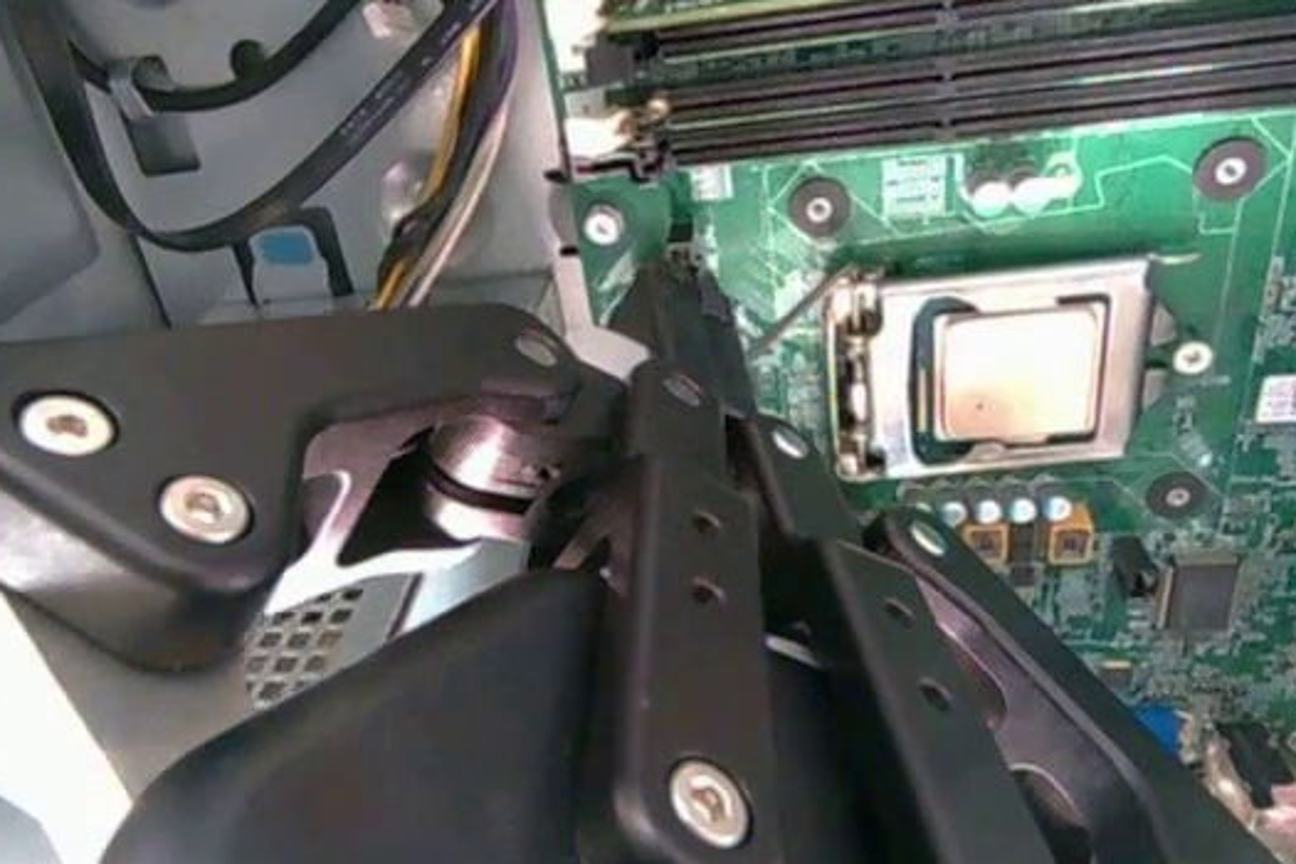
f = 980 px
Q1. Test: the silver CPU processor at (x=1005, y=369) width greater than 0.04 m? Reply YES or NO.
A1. YES.

